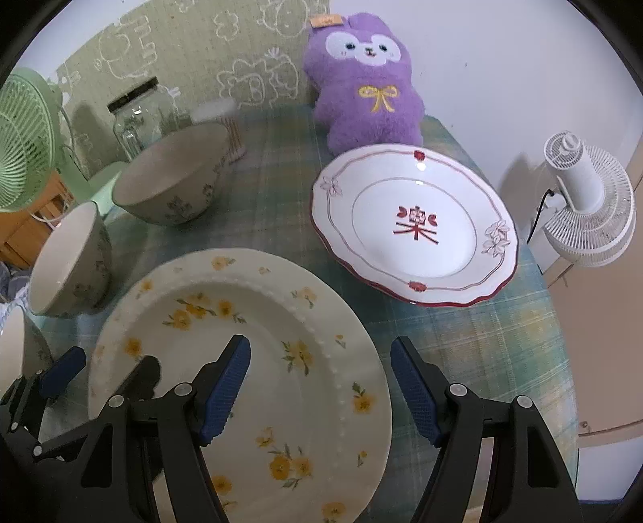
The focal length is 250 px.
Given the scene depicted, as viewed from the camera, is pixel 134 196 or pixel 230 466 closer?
pixel 230 466

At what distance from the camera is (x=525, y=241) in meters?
0.192

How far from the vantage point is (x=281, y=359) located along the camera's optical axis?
14.2 centimetres

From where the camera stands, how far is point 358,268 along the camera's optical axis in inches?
5.86

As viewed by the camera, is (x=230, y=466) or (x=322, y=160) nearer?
(x=230, y=466)

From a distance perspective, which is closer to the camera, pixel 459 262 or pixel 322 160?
pixel 459 262

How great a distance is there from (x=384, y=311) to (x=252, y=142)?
0.275m

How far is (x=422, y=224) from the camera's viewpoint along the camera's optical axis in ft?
0.656

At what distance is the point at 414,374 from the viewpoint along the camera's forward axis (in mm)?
78

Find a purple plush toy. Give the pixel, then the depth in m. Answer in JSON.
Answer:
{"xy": [361, 76], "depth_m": 0.197}

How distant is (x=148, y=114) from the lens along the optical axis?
0.623 ft

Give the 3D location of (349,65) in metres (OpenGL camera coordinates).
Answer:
(0.032, 0.226, -0.193)

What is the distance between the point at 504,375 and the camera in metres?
0.134

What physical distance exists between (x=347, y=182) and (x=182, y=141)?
0.182 m

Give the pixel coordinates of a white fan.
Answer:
(586, 201)

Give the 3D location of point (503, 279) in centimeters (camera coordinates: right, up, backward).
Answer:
(12.8, -0.3, -13.8)

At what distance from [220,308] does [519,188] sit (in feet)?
2.434

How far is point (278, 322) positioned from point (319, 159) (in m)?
0.199

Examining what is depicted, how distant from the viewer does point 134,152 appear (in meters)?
0.213
